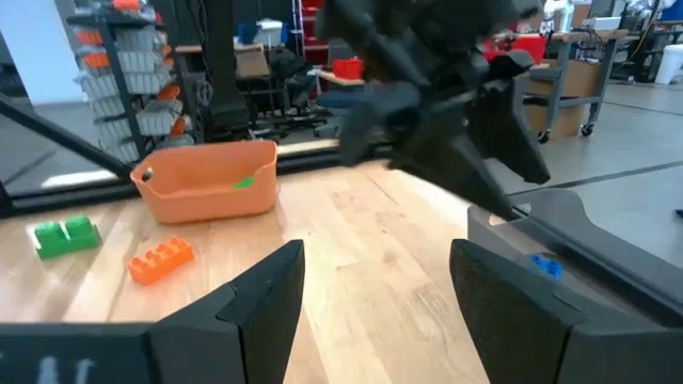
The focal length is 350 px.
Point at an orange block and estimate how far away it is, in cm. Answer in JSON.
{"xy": [151, 267], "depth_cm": 38.5}
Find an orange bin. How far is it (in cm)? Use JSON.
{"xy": [207, 181], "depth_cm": 57.7}
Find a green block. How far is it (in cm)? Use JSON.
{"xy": [60, 243], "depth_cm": 44.3}
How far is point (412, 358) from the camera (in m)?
0.288
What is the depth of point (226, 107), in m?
0.569
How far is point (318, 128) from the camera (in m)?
3.555
